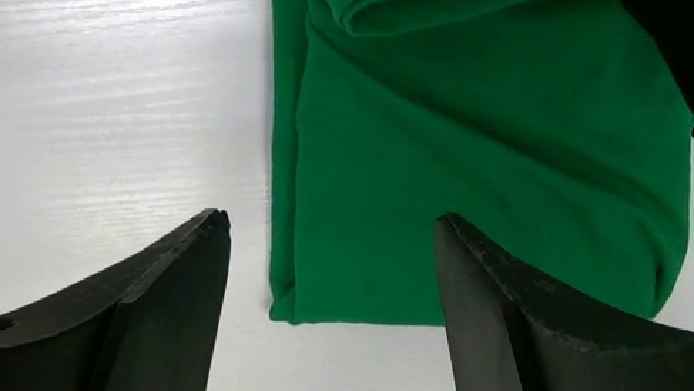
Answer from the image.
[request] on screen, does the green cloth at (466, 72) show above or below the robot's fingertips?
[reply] above
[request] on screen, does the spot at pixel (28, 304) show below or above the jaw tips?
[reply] below
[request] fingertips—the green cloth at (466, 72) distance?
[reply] 12.7 cm
